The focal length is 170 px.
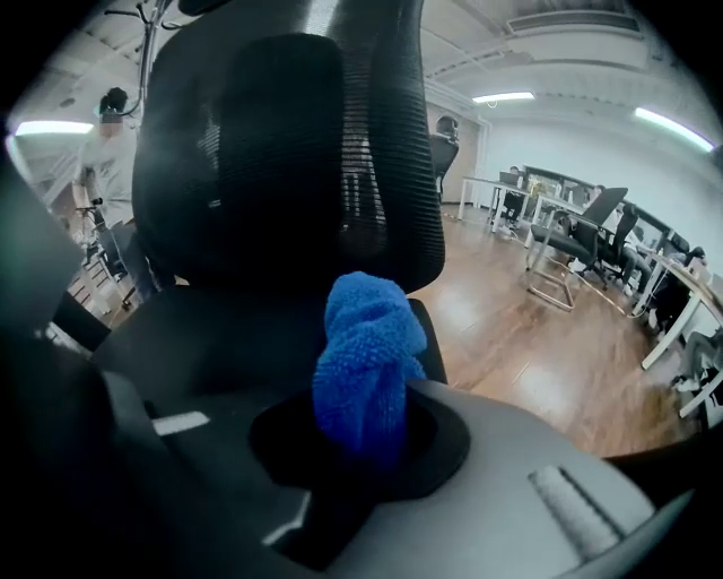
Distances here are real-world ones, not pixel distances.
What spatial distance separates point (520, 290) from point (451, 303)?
703mm

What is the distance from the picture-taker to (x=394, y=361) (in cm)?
7.6

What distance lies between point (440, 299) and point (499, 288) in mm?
551

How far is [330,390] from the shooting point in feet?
0.233

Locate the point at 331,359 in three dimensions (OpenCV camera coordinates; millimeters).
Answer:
(-15, 34, 76)

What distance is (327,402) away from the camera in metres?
0.071

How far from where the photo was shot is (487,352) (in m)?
0.718

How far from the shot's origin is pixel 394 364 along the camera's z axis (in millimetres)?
76

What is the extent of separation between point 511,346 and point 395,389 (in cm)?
104.2

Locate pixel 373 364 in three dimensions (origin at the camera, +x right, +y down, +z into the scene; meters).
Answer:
(0.004, 0.034, 0.073)

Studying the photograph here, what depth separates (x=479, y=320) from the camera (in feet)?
2.886

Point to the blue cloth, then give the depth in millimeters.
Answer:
(367, 363), 73 millimeters

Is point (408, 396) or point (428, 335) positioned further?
point (428, 335)

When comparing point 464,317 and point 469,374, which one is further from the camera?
point 464,317

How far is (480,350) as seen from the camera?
2.407 feet

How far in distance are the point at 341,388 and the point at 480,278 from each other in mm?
1474

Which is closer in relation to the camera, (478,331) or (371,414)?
(371,414)

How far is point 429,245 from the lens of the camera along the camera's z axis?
14.1cm
